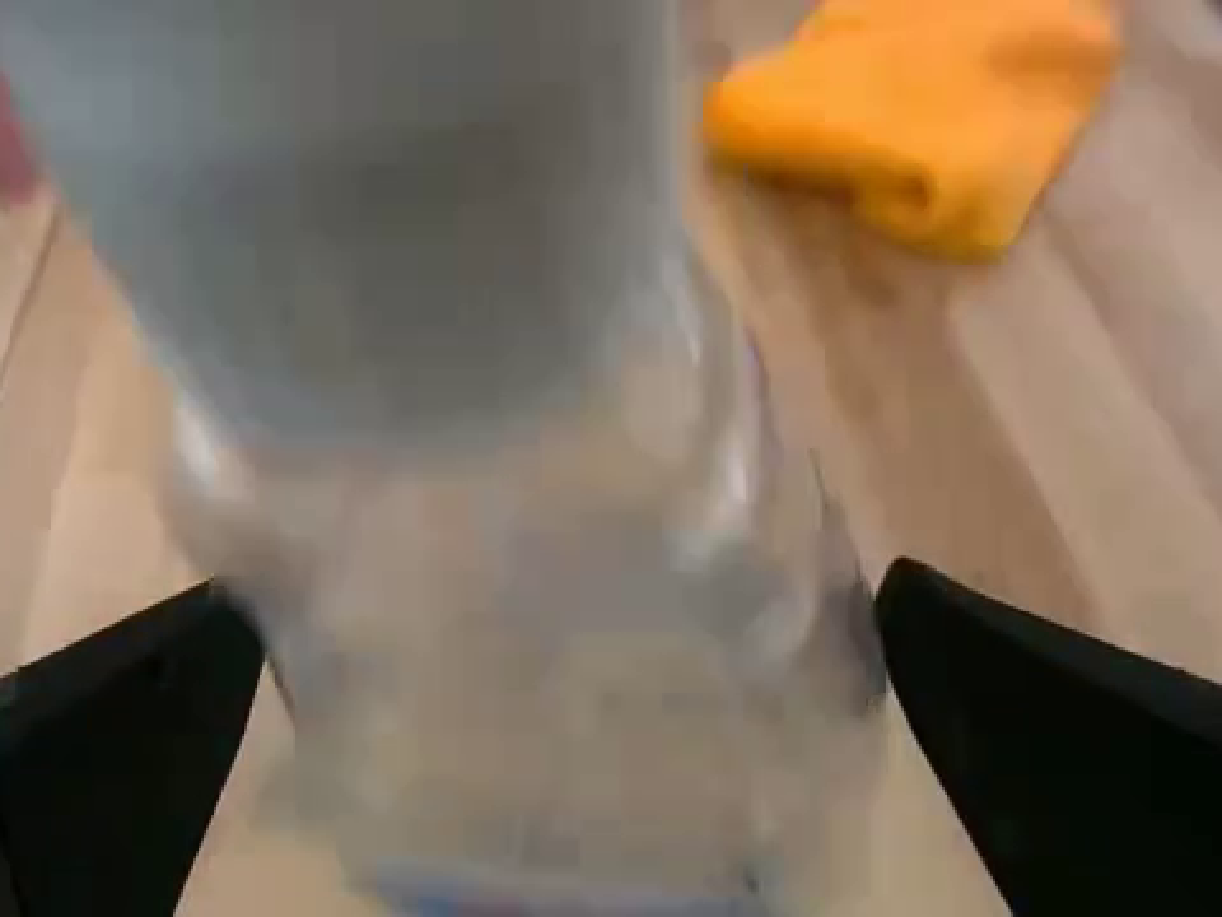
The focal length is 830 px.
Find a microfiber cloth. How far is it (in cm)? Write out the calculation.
Pixel: (920, 100)
Edges: (706, 129), (1080, 129)
Size in pixels = 1080 - 706 = 374 px
Actual size ~ 14.2 cm
Distance from the camera = focal length * actual size / size in pixels = 830 * 14.2 / 374 = 31.5 cm
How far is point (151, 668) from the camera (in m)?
0.079
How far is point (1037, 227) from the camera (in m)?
0.322
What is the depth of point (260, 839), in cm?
23.8
